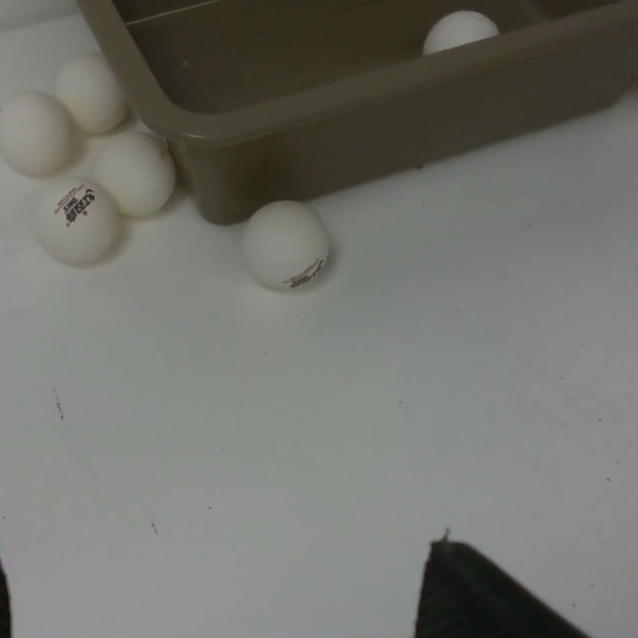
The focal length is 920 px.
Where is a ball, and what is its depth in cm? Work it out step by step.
Position in the image: (285, 235)
Opposite edges: (247, 264), (324, 225)
Apparent span = sqrt((324 - 247)^2 + (264 - 225)^2) = 86 px
True span ≈ 3.9 cm
Distance from the camera = focal length * true span / apparent span = 920 * 3.9 / 86 = 41.7 cm
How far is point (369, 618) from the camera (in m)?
0.35
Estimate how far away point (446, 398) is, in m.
0.40
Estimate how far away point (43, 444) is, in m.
0.39
